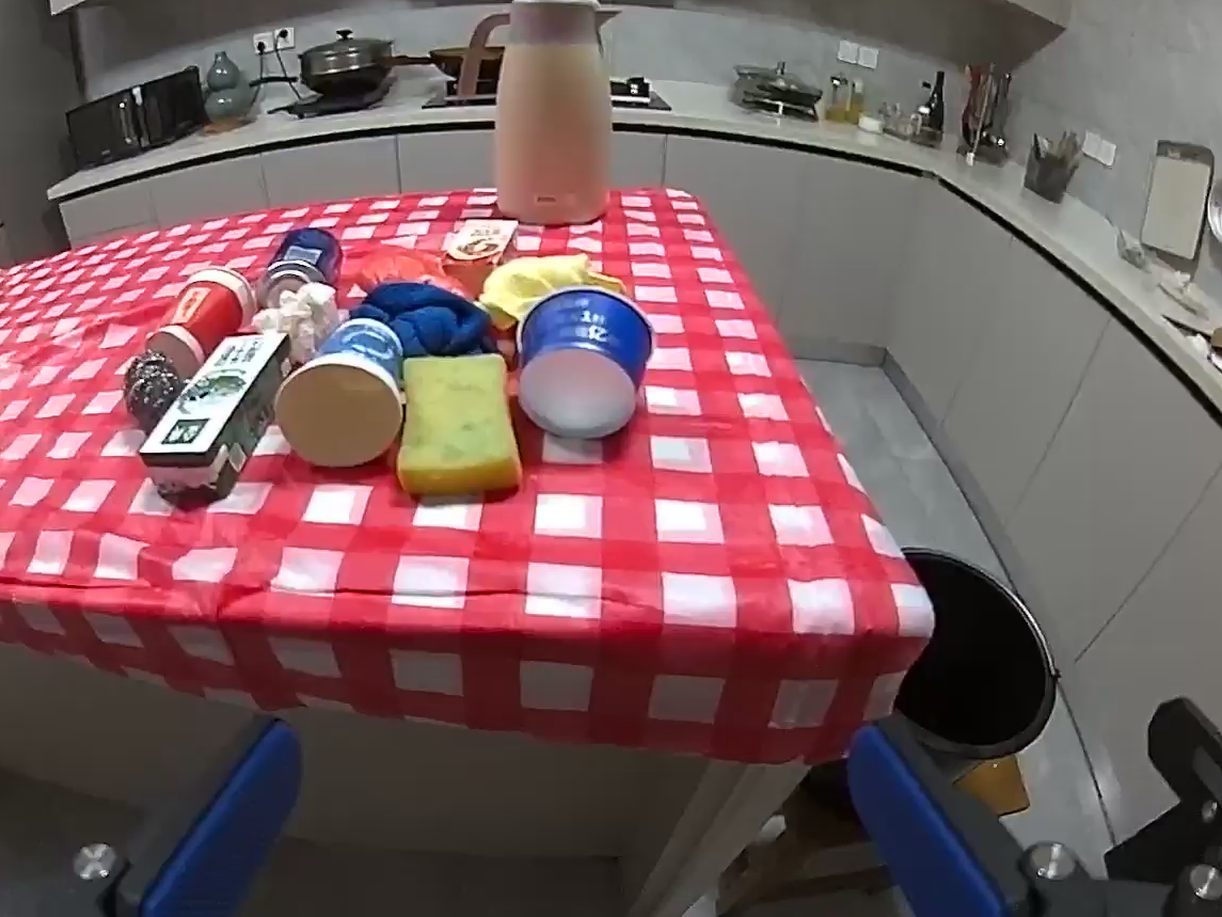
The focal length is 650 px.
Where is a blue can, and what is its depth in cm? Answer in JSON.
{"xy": [585, 344], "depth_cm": 33.9}
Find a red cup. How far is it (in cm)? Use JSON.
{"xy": [217, 300], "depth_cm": 43.1}
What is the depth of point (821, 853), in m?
0.637
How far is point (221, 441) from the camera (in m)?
0.337
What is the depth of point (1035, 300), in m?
1.231
